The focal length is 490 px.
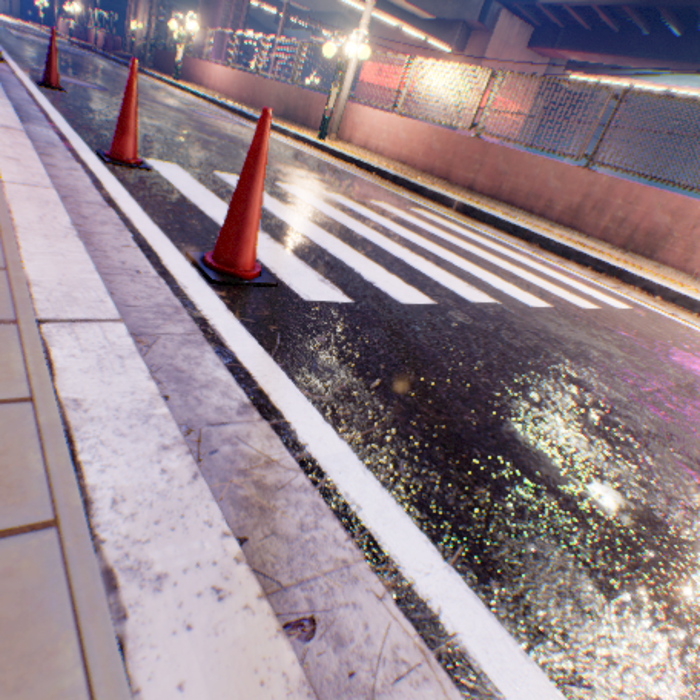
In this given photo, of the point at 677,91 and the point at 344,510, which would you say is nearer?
the point at 344,510

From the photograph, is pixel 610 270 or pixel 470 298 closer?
pixel 470 298

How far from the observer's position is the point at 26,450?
88cm

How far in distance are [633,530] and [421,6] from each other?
32785 millimetres

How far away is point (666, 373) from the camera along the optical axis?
349cm

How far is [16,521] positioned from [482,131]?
10702mm

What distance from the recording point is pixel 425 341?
2625 mm

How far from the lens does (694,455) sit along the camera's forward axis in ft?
7.93

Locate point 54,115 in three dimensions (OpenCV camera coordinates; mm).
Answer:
(-3388, -2686, 5247)

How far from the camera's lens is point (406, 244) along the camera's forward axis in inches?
185

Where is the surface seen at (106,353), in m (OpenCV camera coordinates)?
(-0.64, 0.01, 1.23)

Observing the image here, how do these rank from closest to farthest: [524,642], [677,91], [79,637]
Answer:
[79,637] < [524,642] < [677,91]

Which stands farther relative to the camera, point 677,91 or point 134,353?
point 677,91

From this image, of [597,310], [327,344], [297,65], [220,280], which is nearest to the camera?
[327,344]

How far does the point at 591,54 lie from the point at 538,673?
121 ft

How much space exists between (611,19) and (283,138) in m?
26.8

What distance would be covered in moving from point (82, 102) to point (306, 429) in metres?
7.74

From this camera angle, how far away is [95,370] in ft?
3.79

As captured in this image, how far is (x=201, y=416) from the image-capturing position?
1.45 m

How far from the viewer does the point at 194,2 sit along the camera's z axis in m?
51.6

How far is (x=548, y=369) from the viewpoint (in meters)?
2.84

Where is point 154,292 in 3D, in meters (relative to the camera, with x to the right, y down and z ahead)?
(-0.87, -0.26, 2.09)

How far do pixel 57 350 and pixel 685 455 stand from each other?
8.49 ft
